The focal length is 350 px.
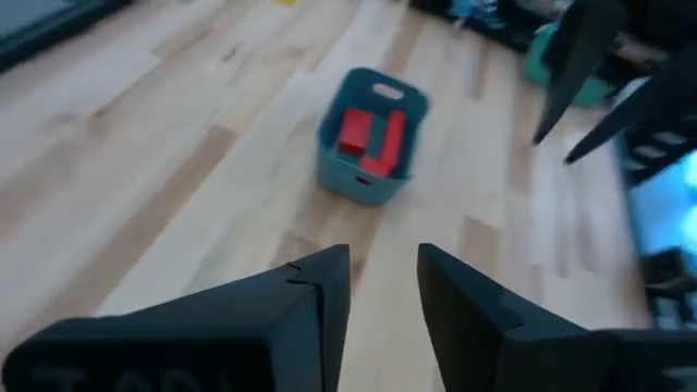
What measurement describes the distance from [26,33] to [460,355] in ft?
1.672

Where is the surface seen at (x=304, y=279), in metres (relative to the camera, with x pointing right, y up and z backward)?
(-0.010, -0.017, -0.077)

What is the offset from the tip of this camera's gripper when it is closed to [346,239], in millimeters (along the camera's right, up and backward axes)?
(-15, -20, -240)

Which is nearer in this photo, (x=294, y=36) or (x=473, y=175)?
(x=473, y=175)

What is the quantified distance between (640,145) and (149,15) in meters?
0.911

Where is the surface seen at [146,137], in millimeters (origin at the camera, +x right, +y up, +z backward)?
(-207, 62, -353)

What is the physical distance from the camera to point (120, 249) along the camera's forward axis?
28.7 centimetres

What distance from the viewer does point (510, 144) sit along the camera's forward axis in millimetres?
508

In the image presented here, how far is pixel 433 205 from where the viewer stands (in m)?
0.405

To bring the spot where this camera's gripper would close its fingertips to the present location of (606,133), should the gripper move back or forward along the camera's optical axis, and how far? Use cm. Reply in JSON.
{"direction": "forward", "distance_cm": 8.0}

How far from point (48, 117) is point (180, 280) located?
21.5 cm

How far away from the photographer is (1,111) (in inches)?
12.84

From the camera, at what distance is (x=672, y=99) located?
0.181m

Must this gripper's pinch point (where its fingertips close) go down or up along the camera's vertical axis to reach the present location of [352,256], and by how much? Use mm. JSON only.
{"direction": "down", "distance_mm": 36}

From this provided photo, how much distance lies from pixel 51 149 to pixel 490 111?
54.3 cm

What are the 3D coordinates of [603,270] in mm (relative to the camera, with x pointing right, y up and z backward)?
(302, -85, -419)

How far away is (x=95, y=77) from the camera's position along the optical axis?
37.6 cm

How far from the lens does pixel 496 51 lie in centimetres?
65.5

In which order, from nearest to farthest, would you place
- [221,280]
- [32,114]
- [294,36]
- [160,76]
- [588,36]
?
[588,36] → [221,280] → [32,114] → [160,76] → [294,36]

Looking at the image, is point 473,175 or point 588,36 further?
point 473,175

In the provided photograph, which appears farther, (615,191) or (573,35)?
(615,191)

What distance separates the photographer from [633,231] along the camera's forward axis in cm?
47.4

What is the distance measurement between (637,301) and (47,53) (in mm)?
716

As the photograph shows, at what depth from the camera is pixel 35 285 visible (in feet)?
0.846

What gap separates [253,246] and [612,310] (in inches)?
15.56

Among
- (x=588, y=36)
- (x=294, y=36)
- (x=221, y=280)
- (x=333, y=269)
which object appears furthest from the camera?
(x=294, y=36)

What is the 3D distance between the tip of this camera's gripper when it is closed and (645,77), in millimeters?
212
